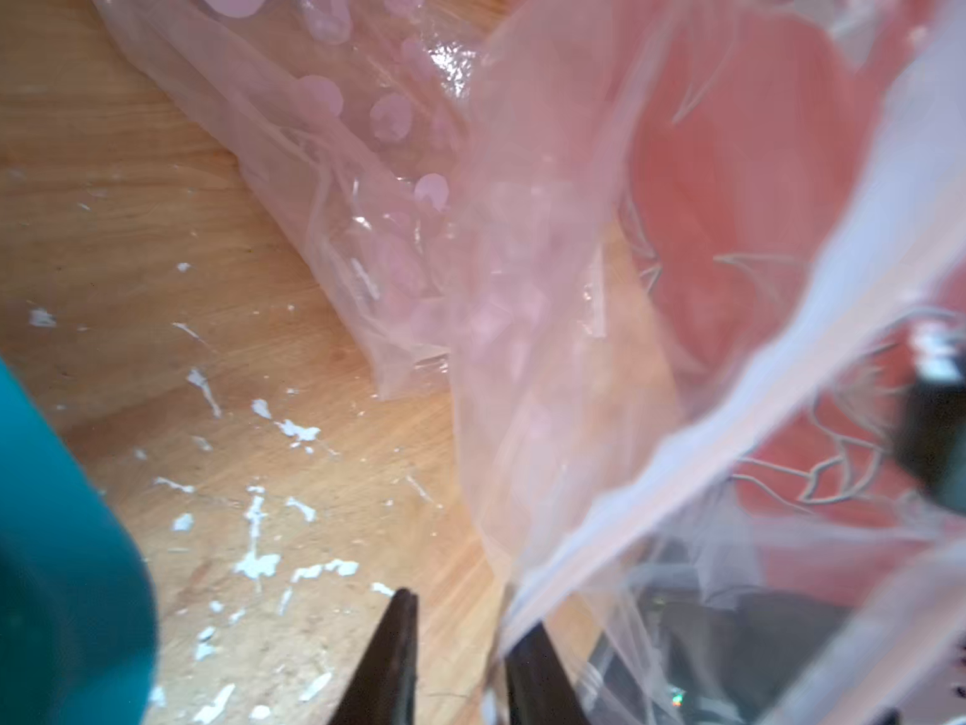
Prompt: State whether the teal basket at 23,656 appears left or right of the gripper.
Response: Left

